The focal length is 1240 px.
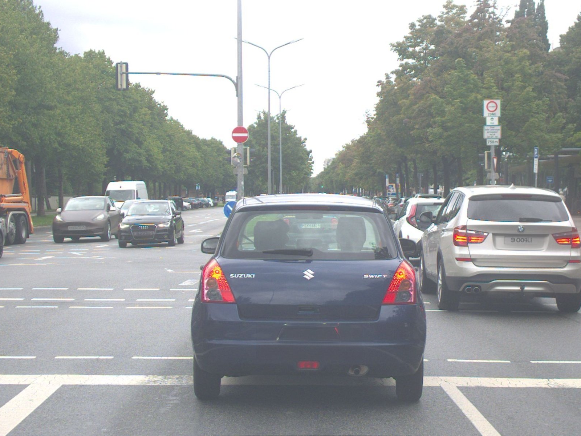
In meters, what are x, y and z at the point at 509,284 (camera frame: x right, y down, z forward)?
(2.67, 0.80, 15.18)

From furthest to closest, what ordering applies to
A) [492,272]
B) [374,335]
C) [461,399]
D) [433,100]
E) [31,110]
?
[433,100] → [31,110] → [492,272] → [461,399] → [374,335]

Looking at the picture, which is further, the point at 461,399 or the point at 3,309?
the point at 3,309

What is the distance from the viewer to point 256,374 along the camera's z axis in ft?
27.0

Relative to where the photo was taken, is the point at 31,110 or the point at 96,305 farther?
the point at 31,110

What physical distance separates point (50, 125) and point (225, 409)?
5608 centimetres

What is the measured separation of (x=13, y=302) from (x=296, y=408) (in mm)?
9007

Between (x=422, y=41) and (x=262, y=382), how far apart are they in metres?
71.4

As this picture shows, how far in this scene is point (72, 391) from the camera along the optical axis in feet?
31.0

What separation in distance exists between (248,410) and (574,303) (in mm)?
8653

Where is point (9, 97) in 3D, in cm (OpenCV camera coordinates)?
(-1394, -596, 6194)

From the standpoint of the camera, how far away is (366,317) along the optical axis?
826cm

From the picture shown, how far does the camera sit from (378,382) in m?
8.39

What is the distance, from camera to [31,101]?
61688mm

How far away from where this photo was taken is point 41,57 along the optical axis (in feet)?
205

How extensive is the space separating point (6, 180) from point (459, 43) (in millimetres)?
29352

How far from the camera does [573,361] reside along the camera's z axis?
11.6 metres

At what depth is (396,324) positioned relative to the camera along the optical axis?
8.27 m

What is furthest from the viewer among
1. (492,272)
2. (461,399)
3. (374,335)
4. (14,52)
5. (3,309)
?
(14,52)

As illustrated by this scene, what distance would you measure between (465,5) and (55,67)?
78.1 ft

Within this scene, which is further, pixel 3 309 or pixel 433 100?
pixel 433 100

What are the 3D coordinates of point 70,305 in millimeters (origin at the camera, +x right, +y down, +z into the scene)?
(-2928, 1163, 16620)

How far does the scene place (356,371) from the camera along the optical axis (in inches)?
323
